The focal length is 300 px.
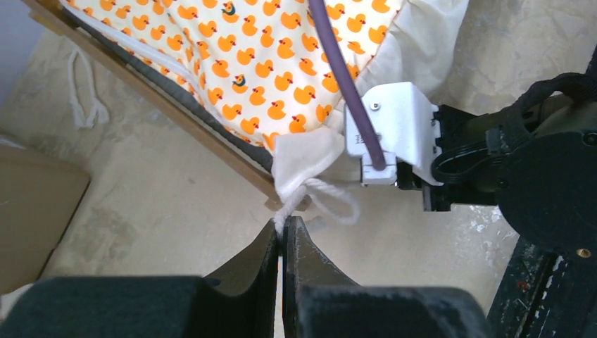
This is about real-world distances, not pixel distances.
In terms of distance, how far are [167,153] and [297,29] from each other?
0.815 feet

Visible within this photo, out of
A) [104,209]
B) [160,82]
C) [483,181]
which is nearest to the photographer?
[483,181]

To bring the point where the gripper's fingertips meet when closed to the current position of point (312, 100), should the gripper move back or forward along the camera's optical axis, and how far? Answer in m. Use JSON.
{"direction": "forward", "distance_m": 0.083}

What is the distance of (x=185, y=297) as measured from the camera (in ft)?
0.106

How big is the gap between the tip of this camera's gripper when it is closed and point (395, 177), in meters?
0.069

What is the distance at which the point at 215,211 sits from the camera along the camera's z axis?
37.2 centimetres

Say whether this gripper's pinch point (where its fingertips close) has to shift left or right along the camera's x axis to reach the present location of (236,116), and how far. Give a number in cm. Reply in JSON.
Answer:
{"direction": "left", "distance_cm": 4.6}

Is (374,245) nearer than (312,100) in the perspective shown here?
No

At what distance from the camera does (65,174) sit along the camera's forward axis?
0.360 meters

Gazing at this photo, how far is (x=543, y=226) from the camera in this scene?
0.415ft

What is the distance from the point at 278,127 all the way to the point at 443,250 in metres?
0.232

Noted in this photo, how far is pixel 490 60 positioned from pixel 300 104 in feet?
0.865

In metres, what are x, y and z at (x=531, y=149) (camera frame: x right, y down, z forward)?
(0.093, -0.009, 0.121)

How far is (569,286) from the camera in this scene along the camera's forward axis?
30.2 cm

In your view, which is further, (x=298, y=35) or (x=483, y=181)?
(x=298, y=35)

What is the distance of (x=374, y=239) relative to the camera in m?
0.341

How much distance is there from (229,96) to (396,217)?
0.728 ft

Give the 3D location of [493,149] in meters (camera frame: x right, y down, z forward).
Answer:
(0.118, -0.014, 0.185)

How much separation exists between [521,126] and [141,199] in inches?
15.87

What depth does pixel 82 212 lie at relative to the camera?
398 millimetres

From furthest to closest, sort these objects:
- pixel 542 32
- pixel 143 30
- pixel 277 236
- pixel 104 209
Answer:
pixel 104 209, pixel 542 32, pixel 143 30, pixel 277 236

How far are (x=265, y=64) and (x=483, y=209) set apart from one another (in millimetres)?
275

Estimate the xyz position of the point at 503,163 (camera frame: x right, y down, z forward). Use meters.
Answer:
(0.088, -0.004, 0.131)

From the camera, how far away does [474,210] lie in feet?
1.084

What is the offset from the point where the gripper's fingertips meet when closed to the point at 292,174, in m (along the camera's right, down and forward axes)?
(0.002, -0.023, 0.021)

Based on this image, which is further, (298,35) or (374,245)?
(374,245)

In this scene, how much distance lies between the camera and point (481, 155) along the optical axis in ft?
0.652
